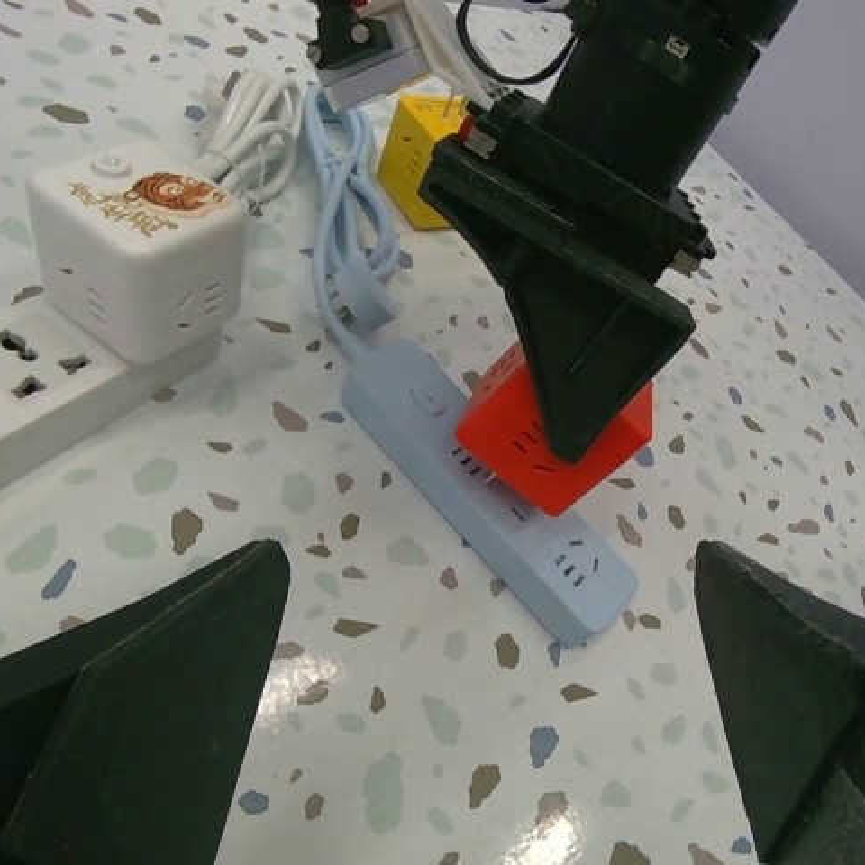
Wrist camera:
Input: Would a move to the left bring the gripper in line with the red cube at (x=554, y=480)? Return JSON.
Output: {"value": false}
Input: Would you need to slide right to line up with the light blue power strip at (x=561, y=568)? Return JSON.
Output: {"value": true}
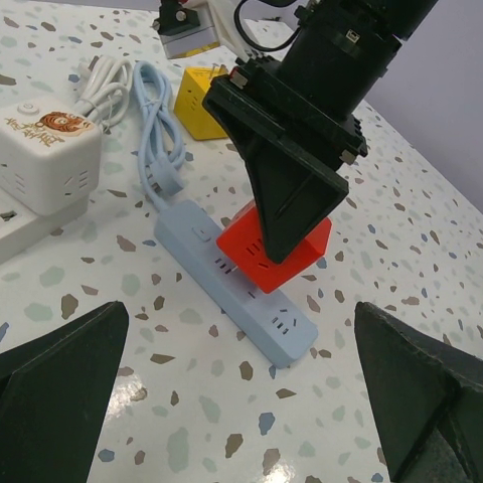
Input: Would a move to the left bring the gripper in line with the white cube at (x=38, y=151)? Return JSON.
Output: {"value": true}
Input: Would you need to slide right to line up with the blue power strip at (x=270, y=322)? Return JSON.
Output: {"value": true}
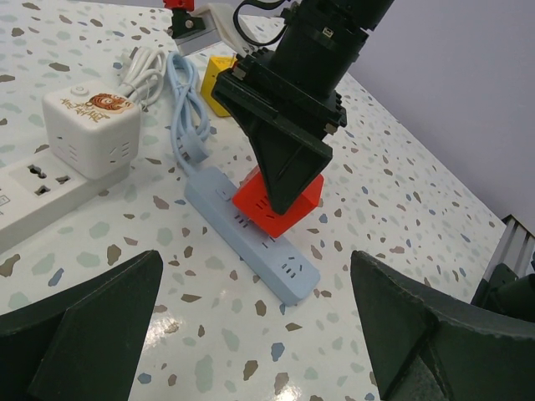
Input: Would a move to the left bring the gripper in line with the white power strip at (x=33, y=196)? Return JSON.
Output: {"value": true}
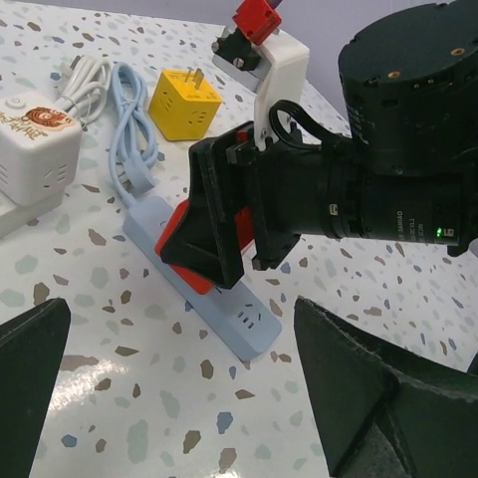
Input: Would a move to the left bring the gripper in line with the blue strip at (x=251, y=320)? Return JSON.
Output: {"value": false}
